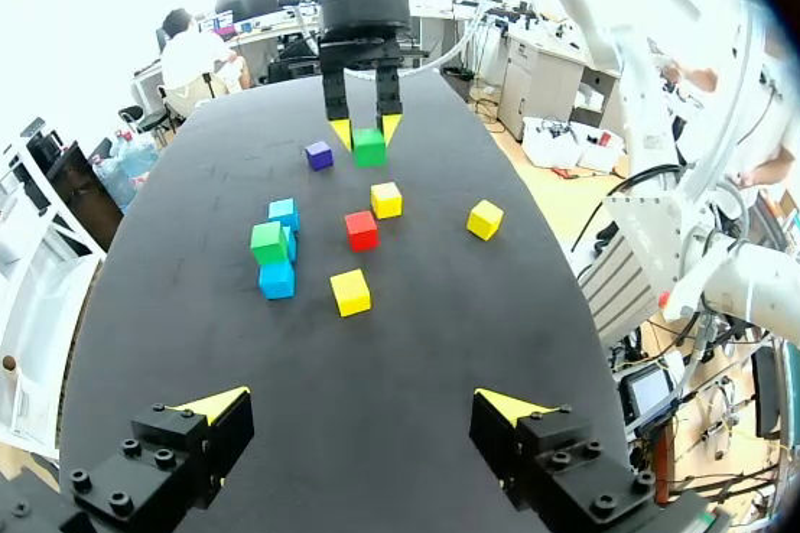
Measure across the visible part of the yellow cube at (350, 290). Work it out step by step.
Physical size: about 3.8 cm
Edges: (345, 273), (357, 310)
Size in the image = sqrt((357 - 345)^2 + (310 - 273)^2) = 39 px
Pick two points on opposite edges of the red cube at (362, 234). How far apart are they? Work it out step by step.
Physical size: about 4.4 cm
Edges: (358, 212), (366, 250)
Size in the image = sqrt((366 - 358)^2 + (250 - 212)^2) = 39 px
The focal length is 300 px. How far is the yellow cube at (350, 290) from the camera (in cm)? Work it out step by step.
Distance = focal length * physical size / size in the image = 300 * 3.8 / 39 = 29.2 cm
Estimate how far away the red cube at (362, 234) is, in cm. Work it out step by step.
Distance = focal length * physical size / size in the image = 300 * 4.4 / 39 = 33.8 cm
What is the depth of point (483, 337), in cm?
27.9
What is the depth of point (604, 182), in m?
1.563
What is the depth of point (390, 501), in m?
0.204
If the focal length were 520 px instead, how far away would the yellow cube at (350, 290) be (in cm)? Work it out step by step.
Distance = focal length * physical size / size in the image = 520 * 3.8 / 39 = 50.7 cm
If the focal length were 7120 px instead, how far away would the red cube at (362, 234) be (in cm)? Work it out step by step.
Distance = focal length * physical size / size in the image = 7120 * 4.4 / 39 = 803.3 cm
